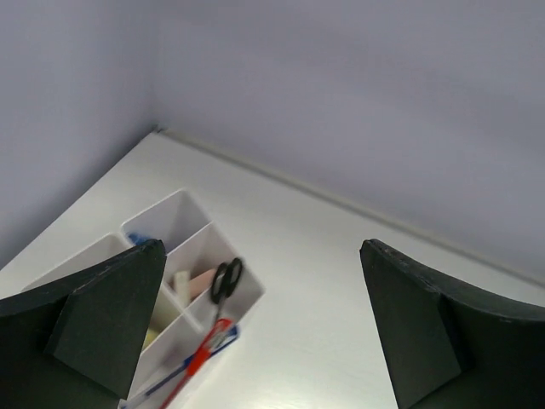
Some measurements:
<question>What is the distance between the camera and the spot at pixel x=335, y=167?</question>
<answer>655 mm</answer>
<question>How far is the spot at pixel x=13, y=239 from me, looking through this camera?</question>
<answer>430 mm</answer>
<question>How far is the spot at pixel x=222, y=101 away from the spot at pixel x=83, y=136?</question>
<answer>250 mm</answer>
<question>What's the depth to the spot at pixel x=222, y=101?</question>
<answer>627 mm</answer>
